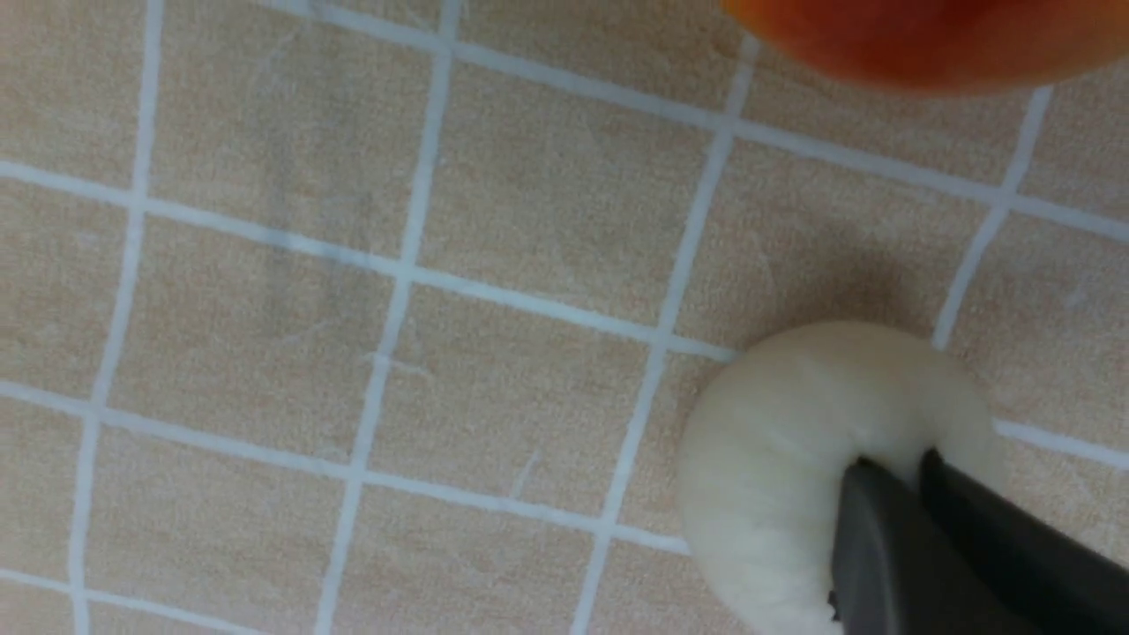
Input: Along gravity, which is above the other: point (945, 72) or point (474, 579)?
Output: Point (945, 72)
